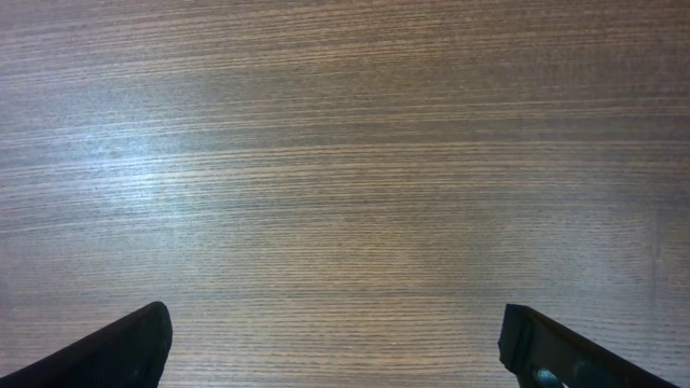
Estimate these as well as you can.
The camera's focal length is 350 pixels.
- Estimate the camera's range to the surface at 485,119. (Unit: cm) Round it.
- Approx. 22cm.
- Please tell me the depth of the surface at 430,252 as seen from the camera. (Unit: cm) Round it.
- Approx. 23cm.
- what depth is the surface at 139,273 at
(Unit: cm) Round it.
- Approx. 24cm.
- Is distance camera to the surface at 98,235 smaller than 50cm? True or false?
- True.
- What's the depth of the surface at 185,230 in this frame? (Unit: cm) Round it.
- Approx. 24cm.
- What depth does the camera see the surface at 143,139 at? (Unit: cm) Round it.
- Approx. 24cm.
